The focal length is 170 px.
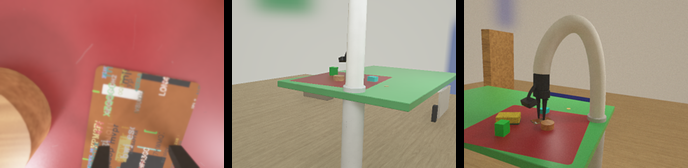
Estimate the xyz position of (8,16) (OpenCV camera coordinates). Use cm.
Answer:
(-4.9, -3.2, 8.1)

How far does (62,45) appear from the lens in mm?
84

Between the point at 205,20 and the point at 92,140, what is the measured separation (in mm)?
85

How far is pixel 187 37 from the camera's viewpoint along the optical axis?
80 mm

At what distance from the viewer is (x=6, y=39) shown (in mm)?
84

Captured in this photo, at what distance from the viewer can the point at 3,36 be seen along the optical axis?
0.275 ft

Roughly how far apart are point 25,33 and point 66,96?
0.037 metres

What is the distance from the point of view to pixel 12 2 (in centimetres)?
7.9

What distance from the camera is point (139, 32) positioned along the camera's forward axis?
0.081 m

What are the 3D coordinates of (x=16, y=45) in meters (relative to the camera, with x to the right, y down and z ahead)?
(-0.048, -0.019, 0.085)

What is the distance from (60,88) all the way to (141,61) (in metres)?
0.045

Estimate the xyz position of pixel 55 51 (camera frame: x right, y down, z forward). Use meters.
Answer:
(-0.028, -0.016, 0.085)

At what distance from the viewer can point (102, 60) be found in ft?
0.280

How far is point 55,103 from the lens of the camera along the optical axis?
9.3 cm

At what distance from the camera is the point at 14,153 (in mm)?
76

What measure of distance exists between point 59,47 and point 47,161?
0.231ft
